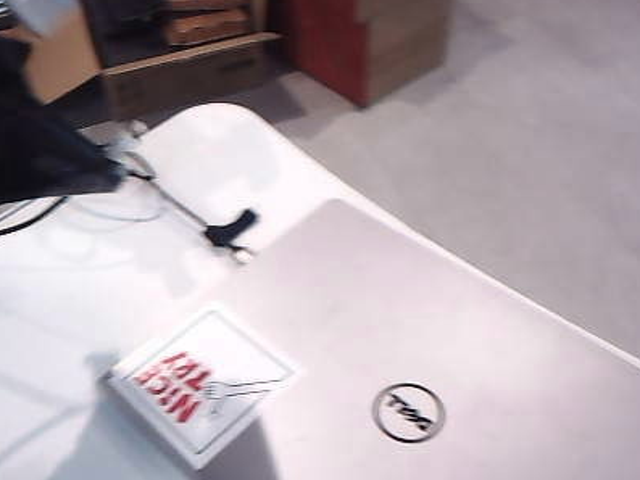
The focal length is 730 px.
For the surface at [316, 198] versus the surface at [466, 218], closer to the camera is the surface at [316, 198].
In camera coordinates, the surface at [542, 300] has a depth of 1.39 m.
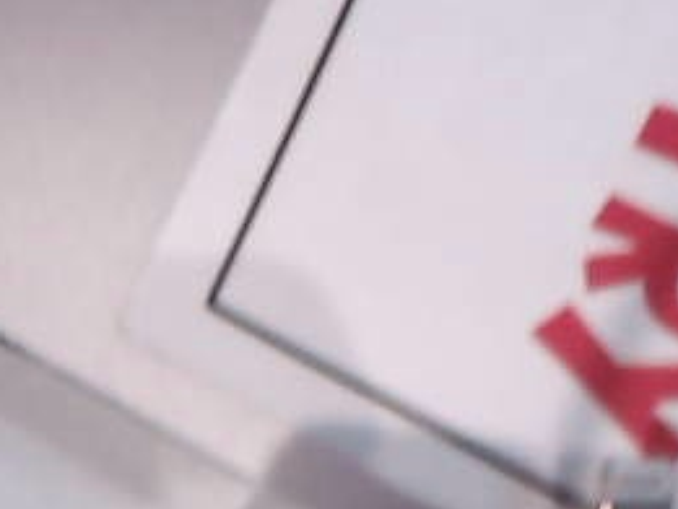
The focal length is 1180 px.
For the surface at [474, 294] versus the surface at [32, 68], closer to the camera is the surface at [474, 294].
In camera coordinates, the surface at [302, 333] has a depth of 0.12 m.
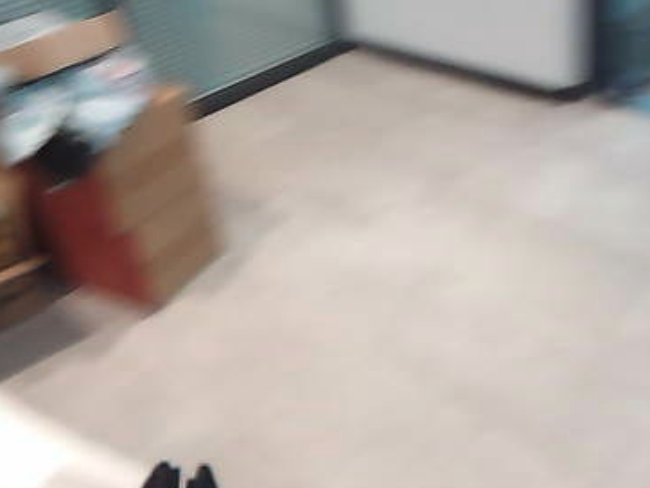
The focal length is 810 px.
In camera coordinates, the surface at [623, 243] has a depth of 1.92 m.
